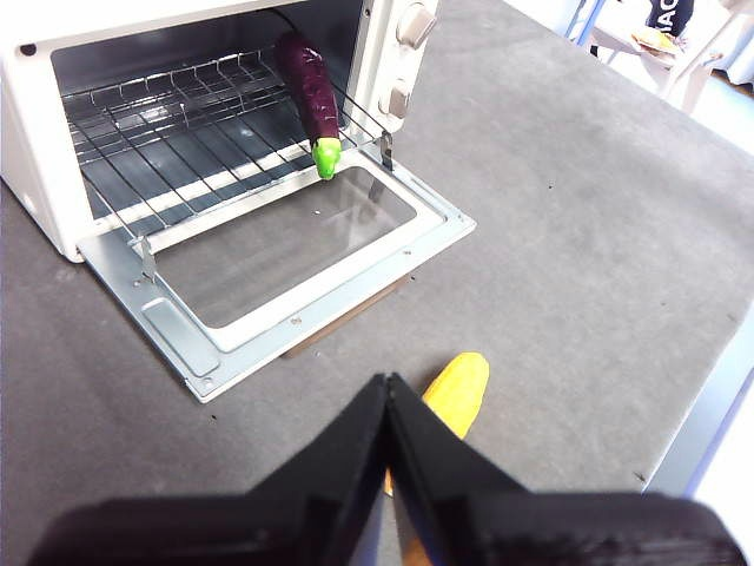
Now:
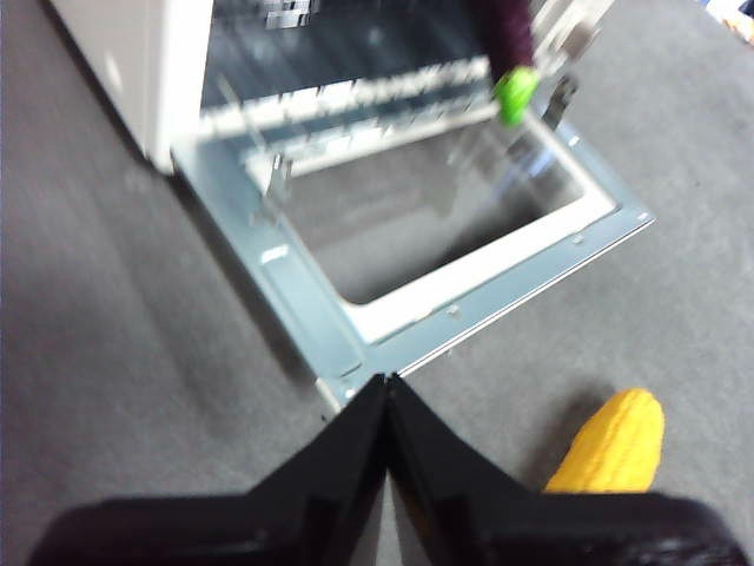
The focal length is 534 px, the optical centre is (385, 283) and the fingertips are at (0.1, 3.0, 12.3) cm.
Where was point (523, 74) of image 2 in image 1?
[327, 141]
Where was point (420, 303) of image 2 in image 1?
[269, 318]
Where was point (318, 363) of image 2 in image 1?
[185, 370]
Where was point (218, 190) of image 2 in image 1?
[112, 267]
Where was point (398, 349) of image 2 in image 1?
[249, 352]
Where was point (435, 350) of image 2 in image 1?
[280, 349]
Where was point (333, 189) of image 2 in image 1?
[219, 250]
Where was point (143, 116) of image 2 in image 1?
[52, 229]
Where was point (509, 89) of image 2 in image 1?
[318, 156]
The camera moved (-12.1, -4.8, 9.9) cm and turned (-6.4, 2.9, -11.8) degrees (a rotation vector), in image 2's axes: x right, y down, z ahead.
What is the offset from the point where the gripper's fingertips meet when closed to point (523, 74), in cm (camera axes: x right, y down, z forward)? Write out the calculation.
In image 1: (327, 141)
Lens distortion: small
Without the rotation = (327, 141) rotated by (6.4, -2.9, 11.8) degrees = (335, 62)
Parallax in x = 335 - 523 = -188 px
Pixels from centre = 335 - 385 = -50 px
Depth = (focal length * move right - pixels from centre * move ahead) / parallax = (534 * (-12.1) - (-50) * 9.9) / (-188) = (-6461.4 - (-495)) / (-188) = -5966.4 / (-188) = 31.7 cm
Right of the camera = (x - centre x) * depth / focal length = (523 - 385) * 31.7 / 534 = 8.2 cm
Down from the camera = (y - centre y) * depth / focal length = (74 - 283) * 31.7 / 534 = -12.4 cm
From the fingertips = (right, down, depth) - fingertips = (8.2, -12.4, 31.7) - (0.1, 3.0, 12.3) = (8.1, -15.4, 19.4) cm
Between the fingers? no
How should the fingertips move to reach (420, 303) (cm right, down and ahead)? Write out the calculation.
In image 1: (269, 318)
Lens distortion: small
Without the rotation = (269, 318) rotated by (6.4, -2.9, 11.8) degrees = (242, 231)
Parallax in x = 242 - 420 = -178 px
Pixels from centre = 242 - 385 = -143 px
Depth = (focal length * move right - pixels from centre * move ahead) / parallax = (534 * (-12.1) - (-143) * 9.9) / (-178) = (-6461.4 - (-1415.7)) / (-178) = -5045.7 / (-178) = 28.3 cm
Right of the camera = (x - centre x) * depth / focal length = (420 - 385) * 28.3 / 534 = 1.9 cm
Down from the camera = (y - centre y) * depth / focal length = (303 - 283) * 28.3 / 534 = 1.1 cm
From the fingertips = (right, down, depth) - fingertips = (1.9, 1.1, 28.3) - (0.1, 3.0, 12.3) = (1.8, -1.9, 16.0) cm
Between the fingers? no
